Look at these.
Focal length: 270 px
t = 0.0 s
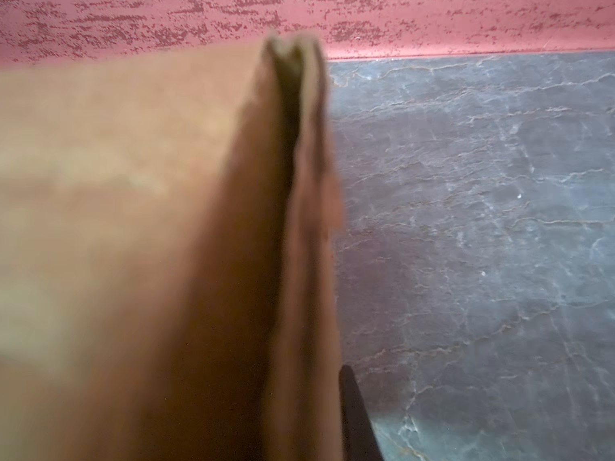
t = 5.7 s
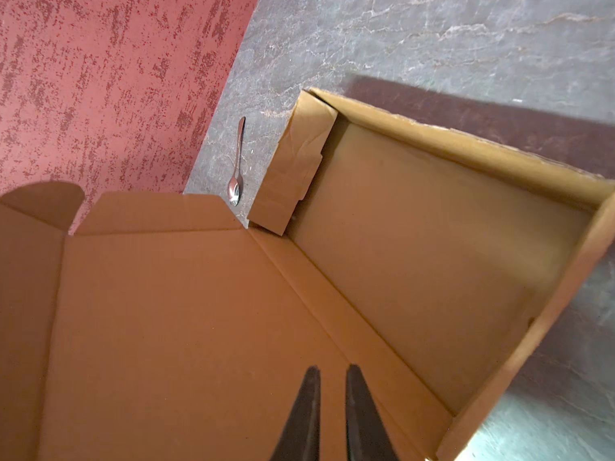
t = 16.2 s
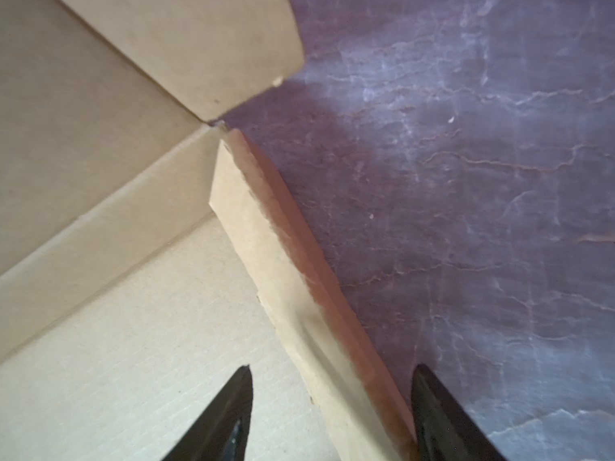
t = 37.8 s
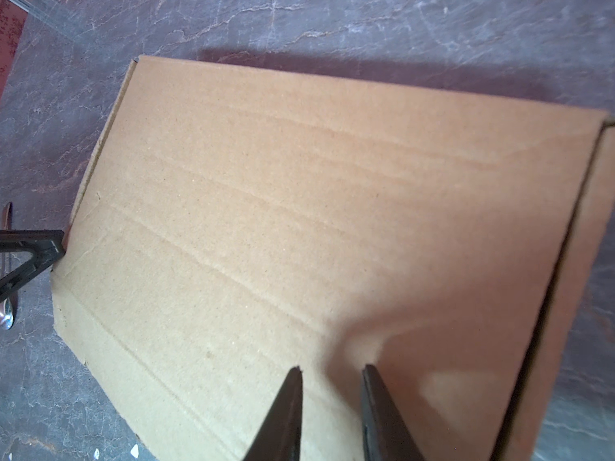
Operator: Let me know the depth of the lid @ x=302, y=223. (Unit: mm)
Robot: 120 mm
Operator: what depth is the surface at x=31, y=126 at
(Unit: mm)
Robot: 414 mm
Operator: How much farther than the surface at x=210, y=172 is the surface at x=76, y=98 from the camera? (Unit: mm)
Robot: 214 mm
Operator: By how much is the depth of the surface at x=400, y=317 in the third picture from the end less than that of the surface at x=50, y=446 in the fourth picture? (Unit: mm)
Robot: 43 mm
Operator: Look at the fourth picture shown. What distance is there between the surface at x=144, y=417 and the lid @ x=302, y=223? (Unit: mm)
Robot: 127 mm
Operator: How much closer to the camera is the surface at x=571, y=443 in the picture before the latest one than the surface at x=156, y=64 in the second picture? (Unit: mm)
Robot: 488 mm
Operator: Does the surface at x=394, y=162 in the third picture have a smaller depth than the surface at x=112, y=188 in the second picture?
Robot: Yes
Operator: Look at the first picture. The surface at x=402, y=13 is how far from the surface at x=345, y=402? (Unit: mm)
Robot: 304 mm
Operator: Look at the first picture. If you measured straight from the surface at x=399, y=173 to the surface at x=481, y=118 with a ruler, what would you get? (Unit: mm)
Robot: 85 mm
